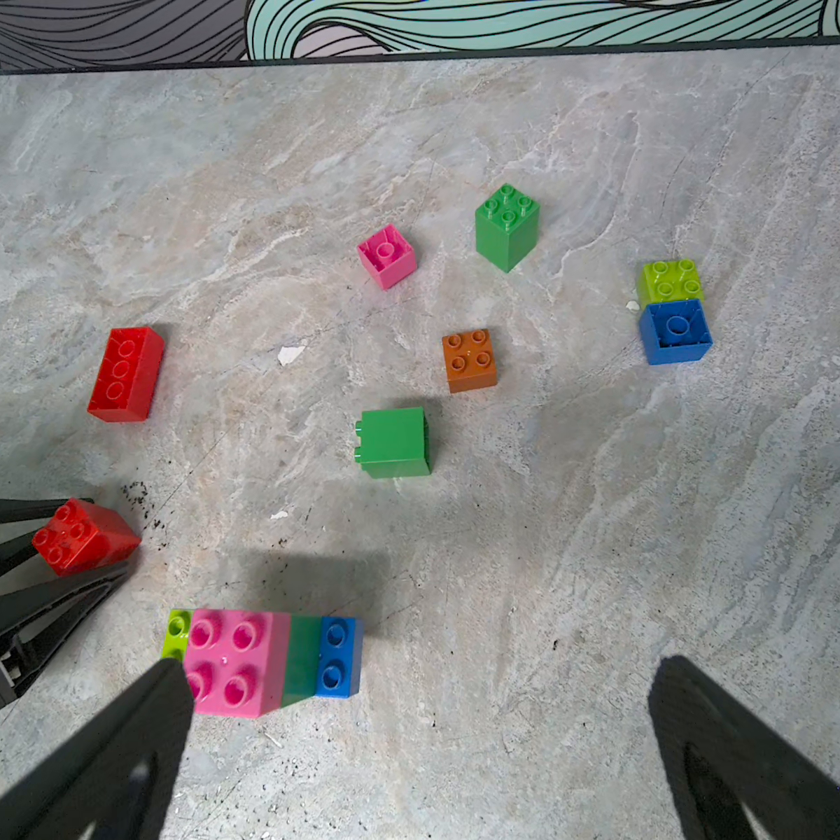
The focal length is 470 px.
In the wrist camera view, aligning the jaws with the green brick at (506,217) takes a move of 6 centimeters to the right and 6 centimeters up.
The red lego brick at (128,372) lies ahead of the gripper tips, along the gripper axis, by 25 centimeters.
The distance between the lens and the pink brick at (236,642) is 17 centimeters.
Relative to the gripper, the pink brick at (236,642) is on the left.
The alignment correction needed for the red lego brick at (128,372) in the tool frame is 21 centimeters to the left and 4 centimeters down.
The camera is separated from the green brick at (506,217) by 33 centimeters.
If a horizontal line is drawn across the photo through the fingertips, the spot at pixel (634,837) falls below it.
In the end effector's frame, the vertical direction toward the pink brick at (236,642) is down.
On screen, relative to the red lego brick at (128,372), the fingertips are lower.
